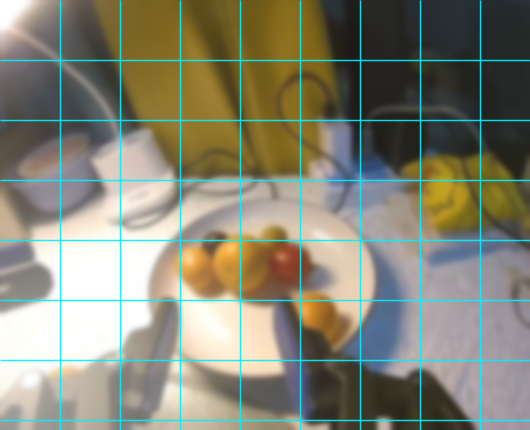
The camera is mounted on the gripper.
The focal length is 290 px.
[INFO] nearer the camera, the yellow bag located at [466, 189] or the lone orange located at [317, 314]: the lone orange
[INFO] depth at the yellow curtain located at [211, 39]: 26.4 cm
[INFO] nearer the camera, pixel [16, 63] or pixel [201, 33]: pixel [201, 33]
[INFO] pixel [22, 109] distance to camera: 35.0 cm
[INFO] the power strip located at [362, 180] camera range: 30.9 cm
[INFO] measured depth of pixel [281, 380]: 17.6 cm
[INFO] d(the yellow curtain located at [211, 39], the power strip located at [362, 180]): 22.2 cm
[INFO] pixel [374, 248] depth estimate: 26.1 cm
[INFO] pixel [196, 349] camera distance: 18.3 cm
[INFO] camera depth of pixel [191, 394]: 16.7 cm
